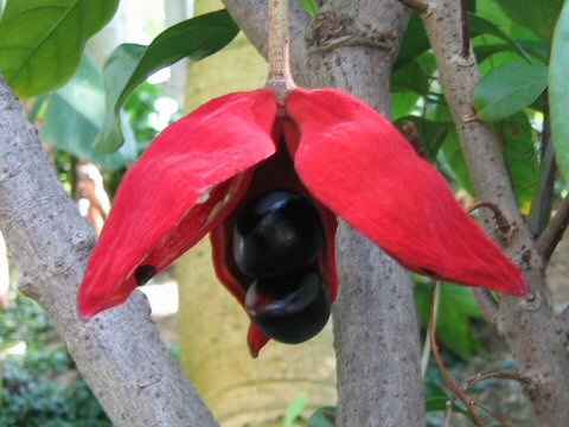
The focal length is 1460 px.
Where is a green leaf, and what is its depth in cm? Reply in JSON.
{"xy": [155, 59], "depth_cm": 38.5}
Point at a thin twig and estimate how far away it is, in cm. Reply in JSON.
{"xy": [543, 185], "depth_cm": 35.8}
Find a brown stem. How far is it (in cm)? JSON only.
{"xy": [496, 376], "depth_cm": 34.5}
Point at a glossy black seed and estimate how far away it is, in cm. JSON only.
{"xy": [276, 234], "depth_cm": 27.9}
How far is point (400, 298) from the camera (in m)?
0.33
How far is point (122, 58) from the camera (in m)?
0.40
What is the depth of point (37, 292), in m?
0.33
